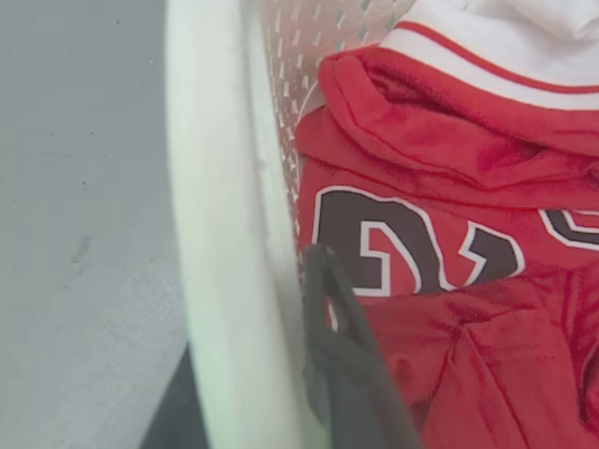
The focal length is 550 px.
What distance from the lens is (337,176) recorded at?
8.46 inches

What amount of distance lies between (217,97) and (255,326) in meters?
0.028

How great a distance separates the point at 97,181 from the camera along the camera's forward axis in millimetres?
244

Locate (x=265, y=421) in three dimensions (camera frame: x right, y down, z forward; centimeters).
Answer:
(-0.4, 2.3, 6.3)

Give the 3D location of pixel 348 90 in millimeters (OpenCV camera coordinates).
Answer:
(18, -50, 203)

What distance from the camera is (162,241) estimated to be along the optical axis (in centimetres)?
24.2

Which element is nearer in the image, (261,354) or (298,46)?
(261,354)

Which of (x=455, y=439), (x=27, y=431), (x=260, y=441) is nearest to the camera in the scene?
(x=260, y=441)

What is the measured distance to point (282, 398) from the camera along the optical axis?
0.064 meters

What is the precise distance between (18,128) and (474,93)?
196mm

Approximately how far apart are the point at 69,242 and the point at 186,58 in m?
0.196

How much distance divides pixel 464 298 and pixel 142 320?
0.135 m

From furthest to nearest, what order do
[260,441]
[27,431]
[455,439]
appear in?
[27,431], [455,439], [260,441]

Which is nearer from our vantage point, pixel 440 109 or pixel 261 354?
pixel 261 354

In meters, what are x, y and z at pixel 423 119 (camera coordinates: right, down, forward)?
(0.045, -0.039, 0.200)

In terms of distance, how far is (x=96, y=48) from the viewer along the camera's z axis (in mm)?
248

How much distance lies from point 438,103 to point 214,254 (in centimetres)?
16.8

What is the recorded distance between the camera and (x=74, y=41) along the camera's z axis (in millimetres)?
249

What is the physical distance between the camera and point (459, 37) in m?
0.209

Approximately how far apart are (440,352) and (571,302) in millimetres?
54

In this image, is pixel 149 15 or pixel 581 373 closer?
pixel 581 373

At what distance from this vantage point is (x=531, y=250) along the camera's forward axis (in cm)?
20.9

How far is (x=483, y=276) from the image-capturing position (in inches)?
8.10
